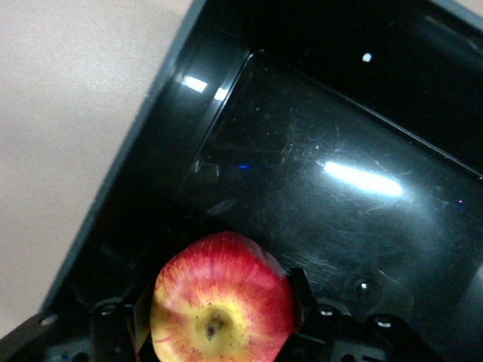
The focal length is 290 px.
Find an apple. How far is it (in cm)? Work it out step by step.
Location: (222, 307)
Edge pixels: (153, 296), (292, 296)
Size in pixels = 292 - 153 = 139 px
Actual size: about 6.4 cm
Distance from the camera = focal length * actual size / size in pixels = 290 * 6.4 / 139 = 13.4 cm
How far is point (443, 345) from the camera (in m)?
0.210
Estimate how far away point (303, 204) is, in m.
0.201
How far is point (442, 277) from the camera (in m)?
0.205
